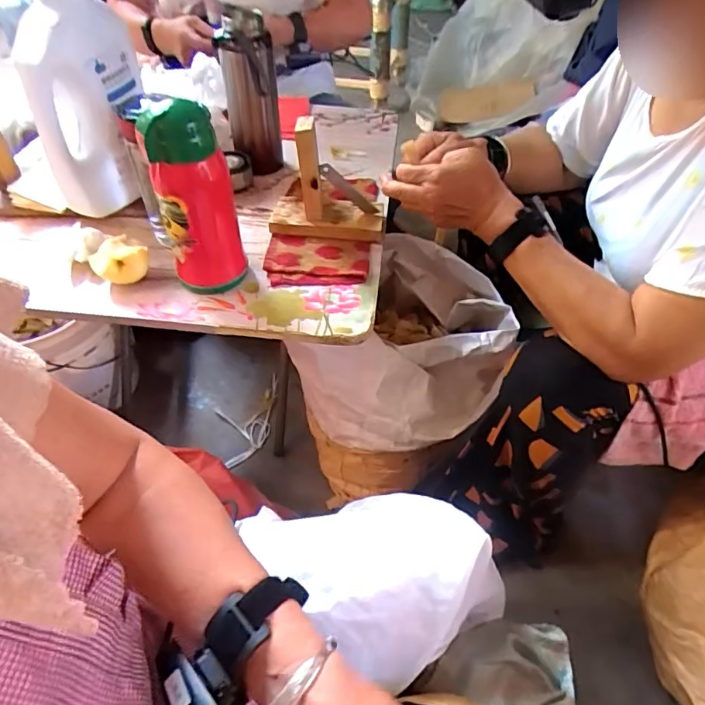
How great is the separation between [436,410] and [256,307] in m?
0.31

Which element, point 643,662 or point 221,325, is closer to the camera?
point 221,325

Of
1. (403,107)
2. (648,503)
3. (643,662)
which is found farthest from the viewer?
(403,107)

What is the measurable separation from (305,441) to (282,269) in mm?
468

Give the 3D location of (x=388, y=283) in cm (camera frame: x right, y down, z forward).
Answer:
(6.4, -12.3, 90.9)

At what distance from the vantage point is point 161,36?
1.00m

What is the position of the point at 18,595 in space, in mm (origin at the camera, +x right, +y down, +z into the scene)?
(-125, 91, 192)

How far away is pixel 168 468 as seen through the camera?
376mm

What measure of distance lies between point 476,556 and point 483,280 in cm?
53.3

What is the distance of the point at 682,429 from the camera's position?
24.28 inches

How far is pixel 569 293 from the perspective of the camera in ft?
1.81

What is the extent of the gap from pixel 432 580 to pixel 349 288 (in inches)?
13.21

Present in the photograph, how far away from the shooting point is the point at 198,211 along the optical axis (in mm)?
536

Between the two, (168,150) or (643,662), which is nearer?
(168,150)

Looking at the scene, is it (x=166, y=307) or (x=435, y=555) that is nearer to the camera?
(x=435, y=555)

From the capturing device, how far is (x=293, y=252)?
656 millimetres

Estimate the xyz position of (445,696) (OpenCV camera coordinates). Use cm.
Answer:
(8.0, 29.6, 44.1)

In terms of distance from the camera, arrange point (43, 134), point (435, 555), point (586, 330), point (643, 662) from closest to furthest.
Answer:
point (435, 555) < point (586, 330) < point (43, 134) < point (643, 662)

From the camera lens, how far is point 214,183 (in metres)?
0.53

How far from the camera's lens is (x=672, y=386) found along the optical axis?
586 millimetres

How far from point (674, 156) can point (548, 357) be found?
0.26m

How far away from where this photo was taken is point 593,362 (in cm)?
56.2

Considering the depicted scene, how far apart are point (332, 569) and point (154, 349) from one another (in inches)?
35.12
